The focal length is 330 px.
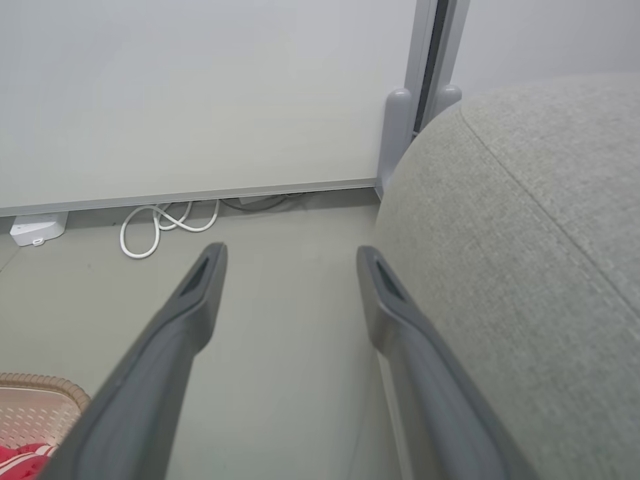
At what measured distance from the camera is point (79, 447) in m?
0.048

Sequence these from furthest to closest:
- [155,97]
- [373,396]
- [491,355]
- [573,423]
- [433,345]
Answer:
[155,97], [373,396], [491,355], [573,423], [433,345]

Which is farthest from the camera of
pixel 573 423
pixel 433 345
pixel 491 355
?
pixel 491 355

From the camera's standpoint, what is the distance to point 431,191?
217 mm

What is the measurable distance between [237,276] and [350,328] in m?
0.210

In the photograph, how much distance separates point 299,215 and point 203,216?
0.654ft

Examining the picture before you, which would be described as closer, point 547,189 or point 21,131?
point 547,189

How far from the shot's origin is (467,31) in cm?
46.6

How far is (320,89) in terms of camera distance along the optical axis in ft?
1.623

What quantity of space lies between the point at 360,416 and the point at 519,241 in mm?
328

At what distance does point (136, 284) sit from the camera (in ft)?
1.752

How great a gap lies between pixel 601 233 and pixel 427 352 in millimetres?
108

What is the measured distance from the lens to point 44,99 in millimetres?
446

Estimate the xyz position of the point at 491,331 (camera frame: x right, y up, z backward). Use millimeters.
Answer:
(74, -40, -146)

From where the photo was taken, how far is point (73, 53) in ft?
1.355

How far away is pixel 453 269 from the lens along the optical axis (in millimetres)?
178

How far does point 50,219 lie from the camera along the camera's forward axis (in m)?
0.608

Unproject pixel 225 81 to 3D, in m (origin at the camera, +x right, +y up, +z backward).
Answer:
(-0.141, 0.235, -0.469)

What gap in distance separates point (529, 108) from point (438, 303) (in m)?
0.132

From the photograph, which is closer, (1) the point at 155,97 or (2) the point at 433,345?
(2) the point at 433,345

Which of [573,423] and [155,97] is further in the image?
[155,97]

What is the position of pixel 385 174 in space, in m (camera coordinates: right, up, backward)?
(0.117, 0.120, -0.604)

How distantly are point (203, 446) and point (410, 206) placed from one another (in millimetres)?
357
